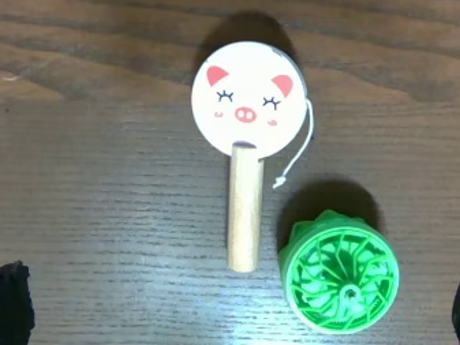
(1) Sweeping your eyes across this photo in one direction, from which side, left or right, should you start so that the round green ridged toy is seen before the wooden handle?
A. left
B. right
Solution: B. right
(2) Which piece, right or left, would the wooden handle land in if the picture were sliced top to bottom at a point between the round green ridged toy and the wooden handle?
A. left
B. right
Solution: A. left
